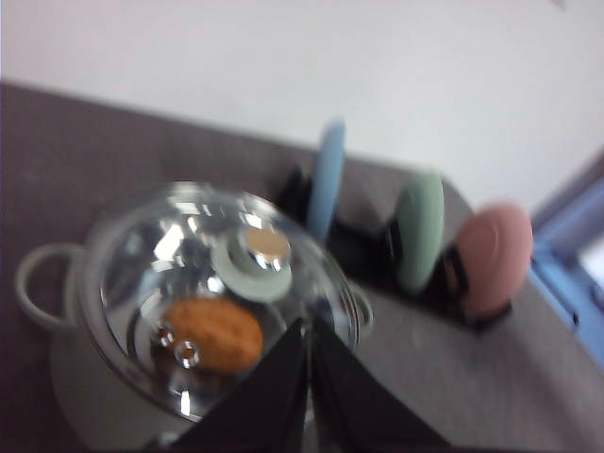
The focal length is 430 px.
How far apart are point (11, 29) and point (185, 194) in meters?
0.380

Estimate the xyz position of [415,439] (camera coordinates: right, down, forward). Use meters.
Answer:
(0.017, 0.035, 0.070)

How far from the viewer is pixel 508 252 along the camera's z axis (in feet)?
2.031

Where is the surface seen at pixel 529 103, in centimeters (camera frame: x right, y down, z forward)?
(56.2, -31.9, 112.4)

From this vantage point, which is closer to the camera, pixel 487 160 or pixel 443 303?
pixel 443 303

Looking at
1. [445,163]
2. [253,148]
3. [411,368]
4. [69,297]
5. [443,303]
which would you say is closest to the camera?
[69,297]

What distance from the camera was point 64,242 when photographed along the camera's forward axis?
0.479 meters

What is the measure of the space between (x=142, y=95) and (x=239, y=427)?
2.396 feet

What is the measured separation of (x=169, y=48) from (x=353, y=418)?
2.295ft

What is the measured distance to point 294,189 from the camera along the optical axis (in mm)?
649

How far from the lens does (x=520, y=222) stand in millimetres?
634

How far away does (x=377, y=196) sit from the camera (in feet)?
3.087

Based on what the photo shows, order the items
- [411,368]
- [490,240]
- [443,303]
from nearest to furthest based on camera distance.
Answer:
[411,368] < [490,240] < [443,303]

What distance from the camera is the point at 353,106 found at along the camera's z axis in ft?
2.978

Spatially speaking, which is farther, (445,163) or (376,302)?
(445,163)

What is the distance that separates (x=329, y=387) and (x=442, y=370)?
1.997 ft

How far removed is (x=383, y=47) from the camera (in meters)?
0.824

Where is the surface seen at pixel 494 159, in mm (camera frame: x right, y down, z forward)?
(533, -197, 1269)

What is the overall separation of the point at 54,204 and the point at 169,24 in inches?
12.35

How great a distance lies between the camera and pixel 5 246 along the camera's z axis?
17.39 inches

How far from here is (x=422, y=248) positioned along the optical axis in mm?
603

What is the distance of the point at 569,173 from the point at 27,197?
63.59 inches
